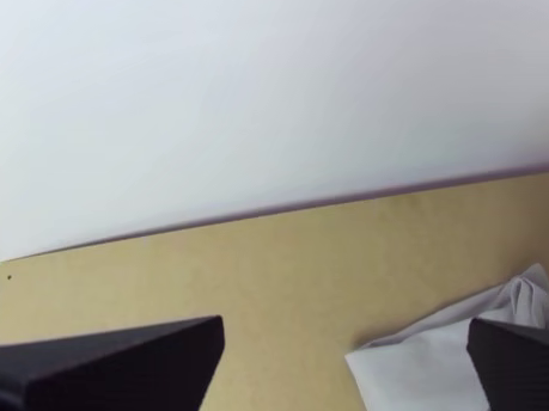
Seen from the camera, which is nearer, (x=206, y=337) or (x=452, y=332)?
(x=206, y=337)

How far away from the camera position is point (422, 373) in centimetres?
40.4

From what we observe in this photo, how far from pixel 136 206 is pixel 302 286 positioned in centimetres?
22.3

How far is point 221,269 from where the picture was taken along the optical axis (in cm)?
49.5

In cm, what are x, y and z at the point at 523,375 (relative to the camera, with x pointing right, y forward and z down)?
(5.0, 6.8, 3.5)

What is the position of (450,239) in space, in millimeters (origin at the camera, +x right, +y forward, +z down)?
(231, 511, 45)

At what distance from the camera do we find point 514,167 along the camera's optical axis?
0.591 meters

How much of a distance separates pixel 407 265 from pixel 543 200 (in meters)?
0.272

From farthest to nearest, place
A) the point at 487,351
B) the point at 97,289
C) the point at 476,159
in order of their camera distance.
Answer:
1. the point at 476,159
2. the point at 97,289
3. the point at 487,351

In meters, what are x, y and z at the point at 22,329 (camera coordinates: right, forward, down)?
(-0.335, 0.447, 0.152)

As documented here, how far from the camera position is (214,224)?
0.545 m

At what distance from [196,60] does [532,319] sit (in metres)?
0.472

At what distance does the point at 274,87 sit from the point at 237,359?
0.287 m

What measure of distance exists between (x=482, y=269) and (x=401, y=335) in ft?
0.489

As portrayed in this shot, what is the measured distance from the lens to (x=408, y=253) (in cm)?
50.1

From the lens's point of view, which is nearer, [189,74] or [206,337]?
[206,337]

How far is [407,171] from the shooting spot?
547mm

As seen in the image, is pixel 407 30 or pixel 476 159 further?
pixel 476 159

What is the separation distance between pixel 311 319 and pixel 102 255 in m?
0.281

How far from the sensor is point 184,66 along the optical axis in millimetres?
354

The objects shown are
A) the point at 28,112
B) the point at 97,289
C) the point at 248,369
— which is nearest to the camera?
the point at 28,112

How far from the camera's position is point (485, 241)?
0.507 meters

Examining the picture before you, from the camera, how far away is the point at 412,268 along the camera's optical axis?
0.490 meters
